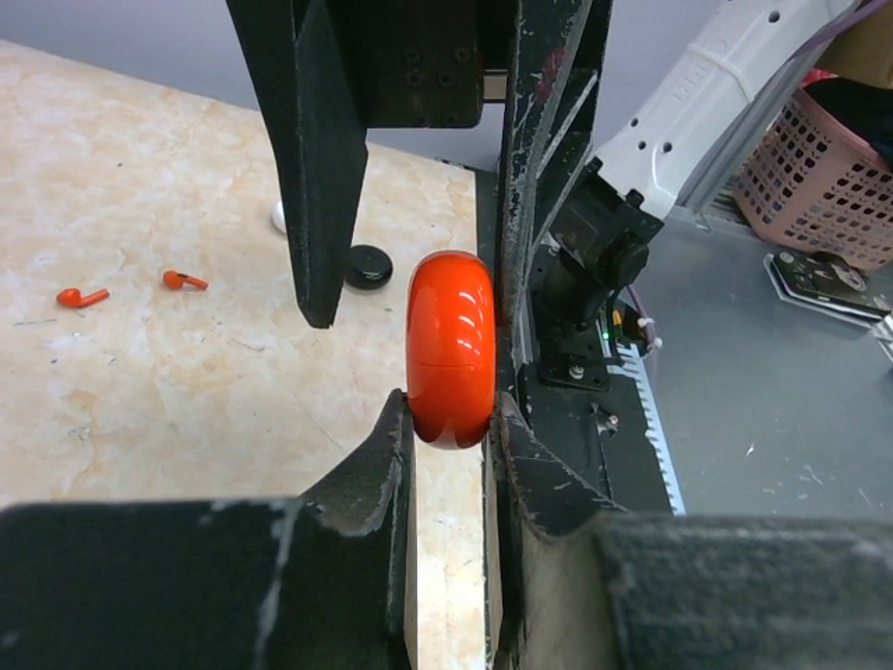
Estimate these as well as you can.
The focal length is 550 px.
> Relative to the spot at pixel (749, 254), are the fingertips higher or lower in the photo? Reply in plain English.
In the photo, the fingertips appear lower than the spot at pixel (749, 254).
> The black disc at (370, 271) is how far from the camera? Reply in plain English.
The camera is 48.8 cm from the black disc at (370, 271).
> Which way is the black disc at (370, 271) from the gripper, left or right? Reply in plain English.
That's left.
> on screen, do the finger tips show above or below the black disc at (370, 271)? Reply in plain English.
In the image, the finger tips are below the black disc at (370, 271).
